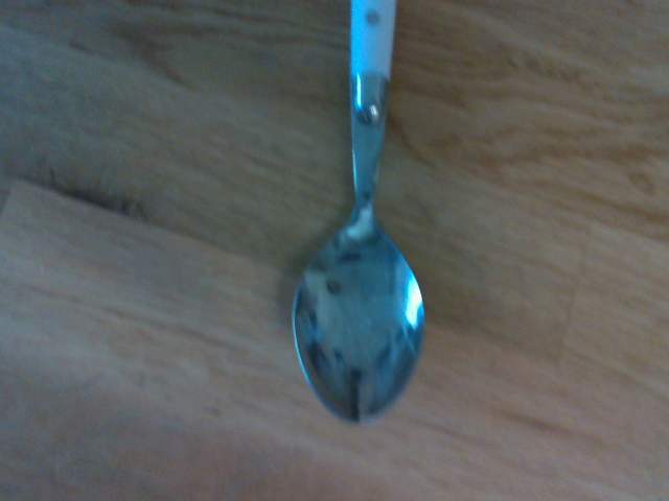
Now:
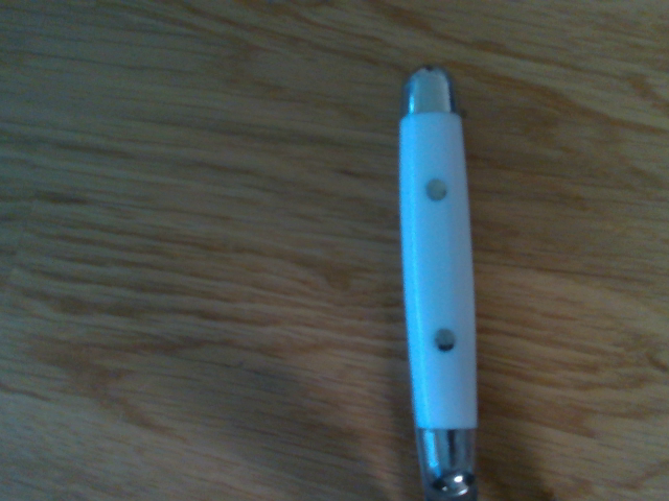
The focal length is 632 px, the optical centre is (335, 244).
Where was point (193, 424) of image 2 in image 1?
[209, 82]
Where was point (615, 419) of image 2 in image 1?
[481, 97]
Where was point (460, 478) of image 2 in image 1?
[374, 108]
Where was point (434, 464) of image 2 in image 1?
[359, 99]
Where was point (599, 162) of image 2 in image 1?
out of view
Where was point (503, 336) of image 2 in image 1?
[415, 42]
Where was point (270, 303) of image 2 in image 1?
[264, 11]
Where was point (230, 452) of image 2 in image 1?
[231, 101]
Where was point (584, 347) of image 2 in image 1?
[467, 51]
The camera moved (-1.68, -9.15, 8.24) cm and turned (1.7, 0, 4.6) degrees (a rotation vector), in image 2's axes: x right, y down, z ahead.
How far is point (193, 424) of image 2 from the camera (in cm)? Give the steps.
Match in image 1: (209, 82)
Lens distortion: small
Corrected for the turn = (209, 82) rotated by (-1.7, 0, -4.6) degrees = (198, 112)
Disparity in y = 112 - 424 = -312 px
Pixels from centre = 112 - 244 = -132 px
Depth = (focal length × move down - pixels from centre × move ahead) / disparity = (632 × (-9.15) - (-132) × 8.24) / (-312) = (-5782.8 - (-1087.68)) / (-312) = -4695.12 / (-312) = 15.0 cm
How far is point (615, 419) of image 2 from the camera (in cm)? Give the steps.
Match in image 1: (481, 97)
Lens distortion: small
Corrected for the turn = (481, 97) rotated by (-1.7, 0, -4.6) degrees = (469, 105)
Disparity in y = 105 - 419 = -314 px
Pixels from centre = 105 - 244 = -139 px
Depth = (focal length × move down - pixels from centre × move ahead) / disparity = (632 × (-9.15) - (-139) × 8.24) / (-314) = (-5782.8 - (-1145.36)) / (-314) = -4637.44 / (-314) = 14.8 cm
